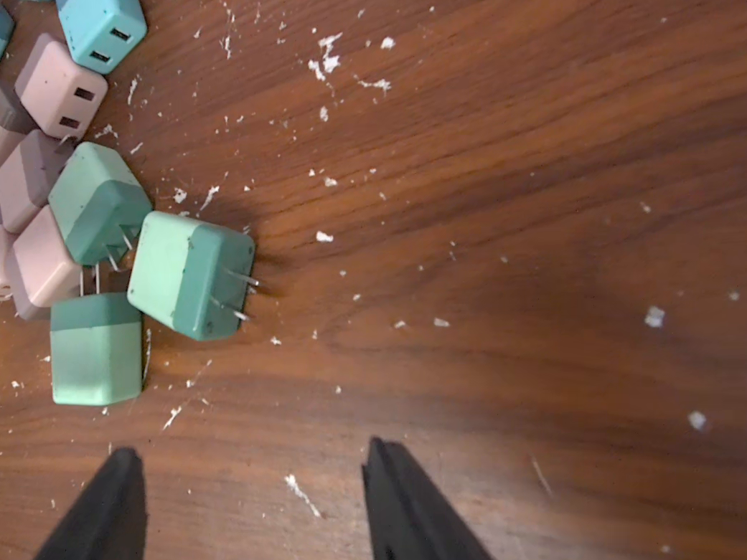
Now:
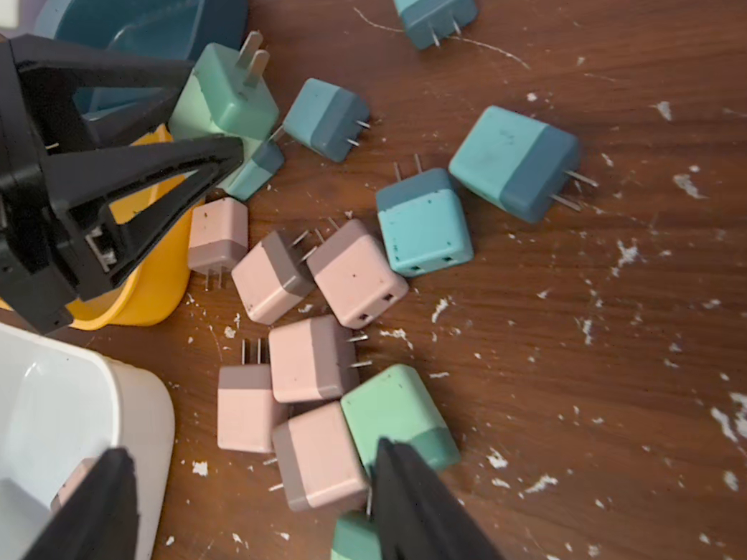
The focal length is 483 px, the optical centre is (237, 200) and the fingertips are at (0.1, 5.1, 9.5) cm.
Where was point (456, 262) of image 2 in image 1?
[134, 39]
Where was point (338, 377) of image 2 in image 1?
[44, 179]
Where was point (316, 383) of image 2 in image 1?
[28, 194]
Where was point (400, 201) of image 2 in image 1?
out of view
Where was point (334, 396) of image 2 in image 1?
[43, 199]
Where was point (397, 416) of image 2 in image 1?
[85, 184]
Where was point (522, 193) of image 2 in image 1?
out of view
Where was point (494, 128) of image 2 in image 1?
out of view
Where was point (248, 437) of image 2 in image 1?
out of view
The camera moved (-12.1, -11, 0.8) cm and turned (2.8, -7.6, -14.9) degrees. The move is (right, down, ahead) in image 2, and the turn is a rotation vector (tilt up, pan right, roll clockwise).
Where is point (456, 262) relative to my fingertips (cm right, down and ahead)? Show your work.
Match in image 1: (134, 39)
Lens distortion: small
With the camera's turn undone = (134, 39) rotated by (-2.8, 7.6, 14.9) degrees = (240, 54)
Shift in x = 240 - 456 = -216 px
Pixels from centre = 240 - 237 = 3 px
Depth = (focal length * move right - pixels from centre * move ahead) / shift = (483 * (-12.1) - 3 * 0.8) / (-216) = (-5844.3 - 2.4) / (-216) = -5846.7 / (-216) = 27.1 cm
Right of the camera ≈ 12.2 cm
Down from the camera ≈ 3.2 cm
Offset = (right, down, depth) - fingertips = (12.2, 3.2, 27.1) - (0.1, 5.1, 9.5) = (12.1, -1.9, 17.6) cm
Would the fingertips close on that exact spot? no
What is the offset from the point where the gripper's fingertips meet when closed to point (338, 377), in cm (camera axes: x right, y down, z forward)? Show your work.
Match in image 1: (44, 179)
Lens distortion: small
With the camera's turn undone = (44, 179) rotated by (-2.8, 7.6, 14.9) degrees = (123, 164)
Shift in x = 123 - 338 = -215 px
Pixels from centre = 123 - 237 = -114 px
Depth = (focal length * move right - pixels from centre * move ahead) / shift = (483 * (-12.1) - (-114) * 0.8) / (-215) = (-5844.3 - (-91.2)) / (-215) = -5753.1 / (-215) = 26.8 cm
Right of the camera ≈ 5.6 cm
Down from the camera ≈ 9.1 cm
Offset = (right, down, depth) - fingertips = (5.6, 9.1, 26.8) - (0.1, 5.1, 9.5) = (5.5, 4.0, 17.3) cm
Would the fingertips close on that exact spot? no
